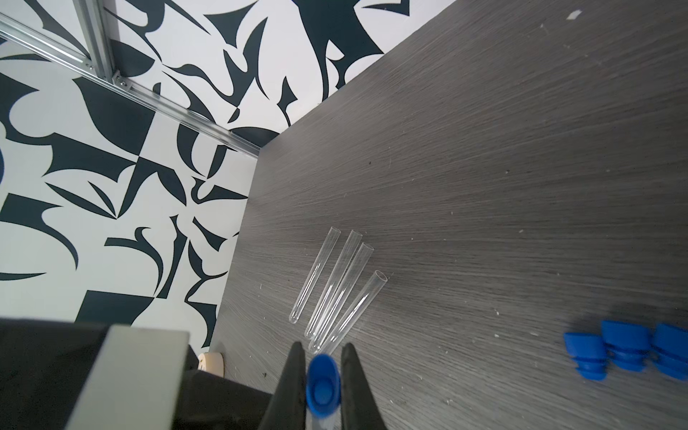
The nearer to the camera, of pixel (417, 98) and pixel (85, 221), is pixel (417, 98).
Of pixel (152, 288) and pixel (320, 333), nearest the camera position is pixel (320, 333).
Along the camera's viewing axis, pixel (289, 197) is 0.51 m out.
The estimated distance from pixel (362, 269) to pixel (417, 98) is 0.21 m.
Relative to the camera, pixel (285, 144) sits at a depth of 0.63 m.
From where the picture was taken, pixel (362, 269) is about 0.29 m away.
